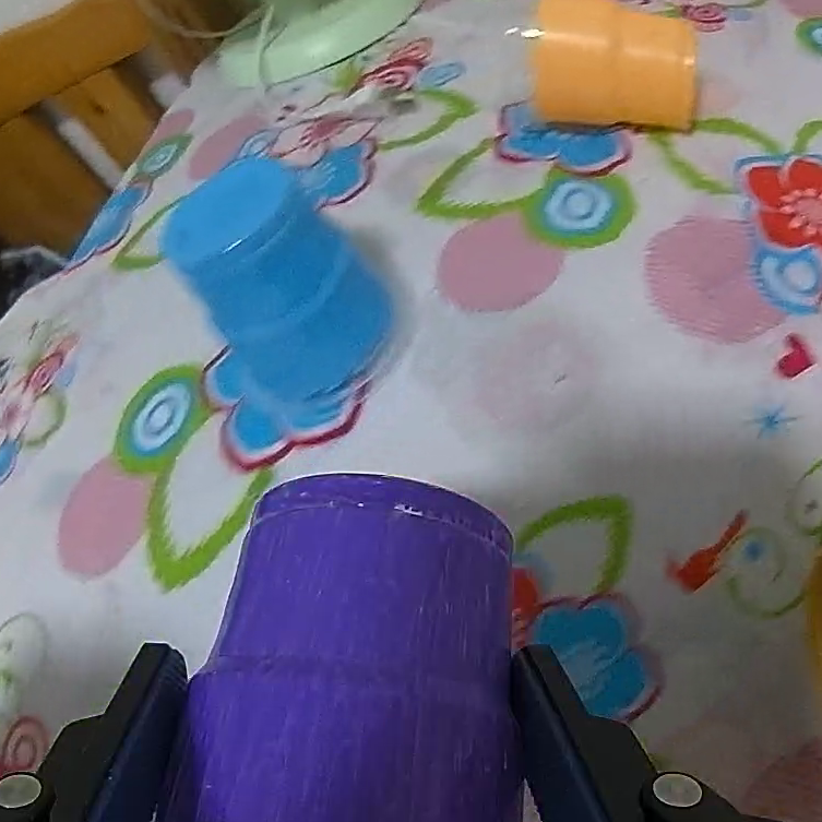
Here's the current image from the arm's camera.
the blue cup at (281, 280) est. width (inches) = 2.2
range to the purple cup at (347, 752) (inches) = 3.3
